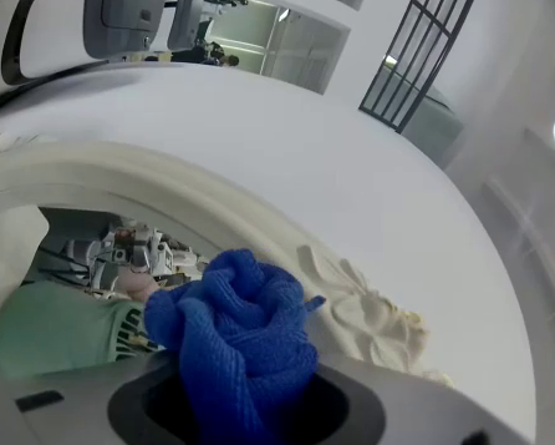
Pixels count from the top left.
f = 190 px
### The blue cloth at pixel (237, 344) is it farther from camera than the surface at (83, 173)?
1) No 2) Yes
1

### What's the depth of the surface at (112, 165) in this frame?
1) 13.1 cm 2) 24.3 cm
1

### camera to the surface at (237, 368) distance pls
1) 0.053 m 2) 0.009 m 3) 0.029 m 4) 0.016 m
1

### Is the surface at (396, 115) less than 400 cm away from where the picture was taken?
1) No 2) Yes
2

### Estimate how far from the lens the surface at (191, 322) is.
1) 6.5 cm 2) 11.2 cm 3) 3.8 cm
1

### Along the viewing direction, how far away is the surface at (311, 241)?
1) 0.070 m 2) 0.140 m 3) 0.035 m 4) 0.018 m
2

